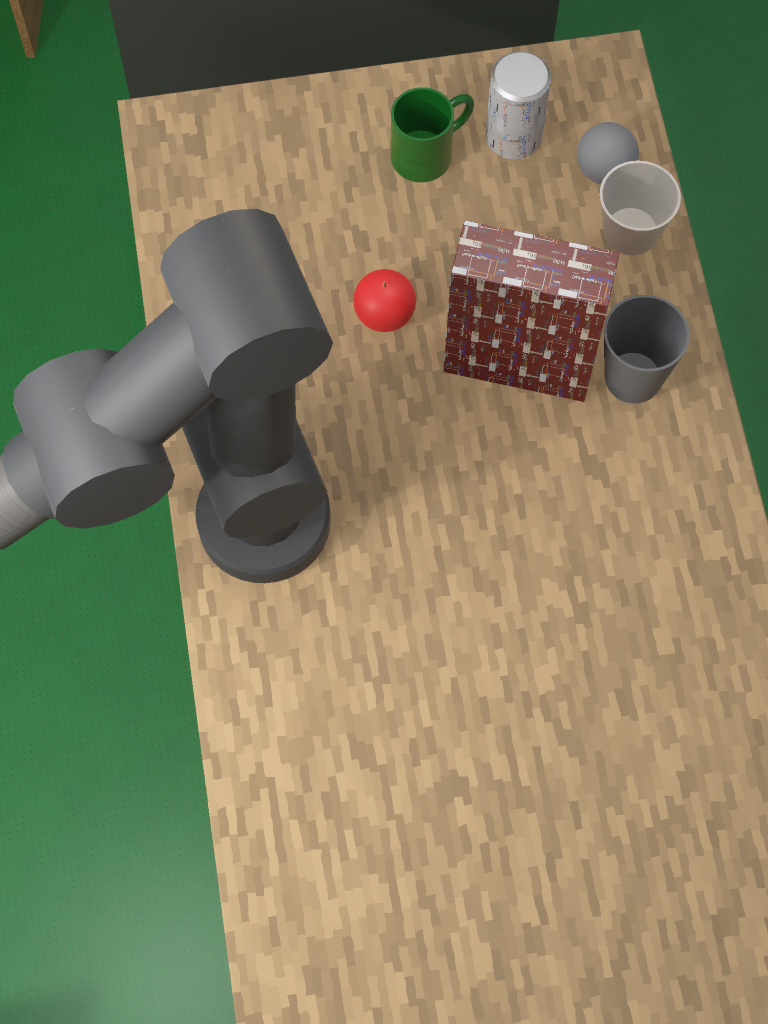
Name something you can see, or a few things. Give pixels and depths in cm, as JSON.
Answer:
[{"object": "mug", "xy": [425, 132], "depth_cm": 207.7}, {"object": "ball", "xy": [605, 149], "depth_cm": 199.7}]

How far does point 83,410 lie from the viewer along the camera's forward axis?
4.917 ft

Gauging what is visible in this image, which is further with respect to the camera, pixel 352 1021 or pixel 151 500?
pixel 352 1021

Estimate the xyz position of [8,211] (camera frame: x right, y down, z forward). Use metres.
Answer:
(-0.592, -0.474, 2.830)

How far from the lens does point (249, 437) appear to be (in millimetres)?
1603

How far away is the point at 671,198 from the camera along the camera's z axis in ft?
6.505

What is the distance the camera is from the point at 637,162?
1.979m

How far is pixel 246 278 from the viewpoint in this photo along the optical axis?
141.6 cm

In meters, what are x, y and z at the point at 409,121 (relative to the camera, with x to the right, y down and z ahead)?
(0.029, -0.447, 2.056)

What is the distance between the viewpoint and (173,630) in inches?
101.36

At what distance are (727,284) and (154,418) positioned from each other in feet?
4.964

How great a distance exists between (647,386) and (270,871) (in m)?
0.638

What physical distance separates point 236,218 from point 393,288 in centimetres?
51.4

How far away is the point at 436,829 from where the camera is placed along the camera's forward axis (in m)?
1.782

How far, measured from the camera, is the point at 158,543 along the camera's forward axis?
262.4cm

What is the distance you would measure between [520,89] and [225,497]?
0.598 metres

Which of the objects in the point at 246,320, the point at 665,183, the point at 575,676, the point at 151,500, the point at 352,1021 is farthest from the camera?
the point at 665,183

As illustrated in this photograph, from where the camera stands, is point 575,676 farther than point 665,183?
No
